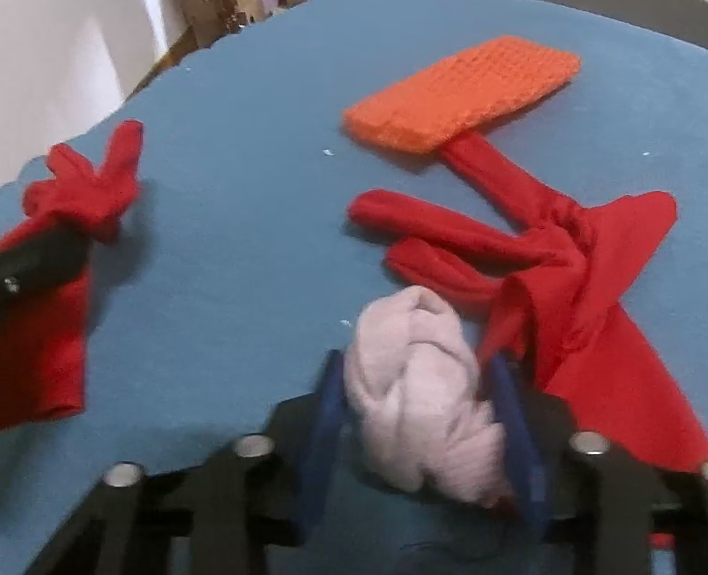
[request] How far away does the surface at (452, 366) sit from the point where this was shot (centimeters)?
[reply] 10.9 cm.
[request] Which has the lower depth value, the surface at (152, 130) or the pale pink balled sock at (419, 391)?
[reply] The pale pink balled sock at (419, 391).
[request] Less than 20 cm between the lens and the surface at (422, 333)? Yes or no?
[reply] Yes.
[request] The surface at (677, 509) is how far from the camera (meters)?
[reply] 0.056 m.
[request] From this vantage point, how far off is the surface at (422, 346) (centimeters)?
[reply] 11.1 cm.
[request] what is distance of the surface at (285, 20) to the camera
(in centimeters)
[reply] 39.3 cm.
